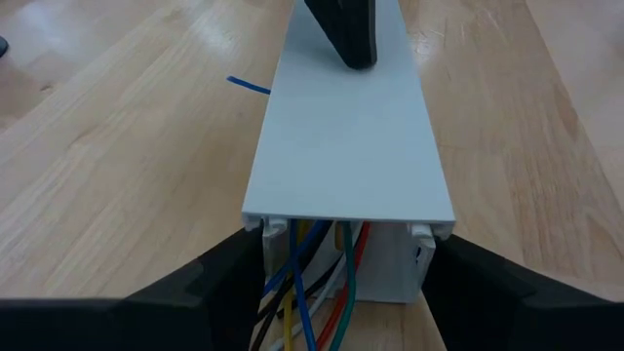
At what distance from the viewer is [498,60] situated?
0.206m

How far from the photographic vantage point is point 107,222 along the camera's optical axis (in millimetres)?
133

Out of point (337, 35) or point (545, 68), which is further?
point (545, 68)

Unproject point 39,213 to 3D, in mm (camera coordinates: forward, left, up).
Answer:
(137, 121, -15)

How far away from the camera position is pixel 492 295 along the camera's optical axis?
0.213ft

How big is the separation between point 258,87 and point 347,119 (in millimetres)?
108

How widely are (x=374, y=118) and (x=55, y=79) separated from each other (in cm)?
22.0

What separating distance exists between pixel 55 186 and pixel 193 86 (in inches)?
3.59

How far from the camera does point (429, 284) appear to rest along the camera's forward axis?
9.2cm

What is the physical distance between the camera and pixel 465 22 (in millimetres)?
241

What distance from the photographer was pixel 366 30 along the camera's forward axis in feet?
0.360

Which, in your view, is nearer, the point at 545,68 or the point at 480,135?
the point at 480,135

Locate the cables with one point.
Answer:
(311, 292)

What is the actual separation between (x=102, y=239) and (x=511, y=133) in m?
0.198

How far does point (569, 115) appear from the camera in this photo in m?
0.170

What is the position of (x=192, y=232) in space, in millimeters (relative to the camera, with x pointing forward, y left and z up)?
(129, 50, -22)

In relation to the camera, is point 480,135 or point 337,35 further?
point 480,135

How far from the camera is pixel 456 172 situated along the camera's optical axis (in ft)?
0.480
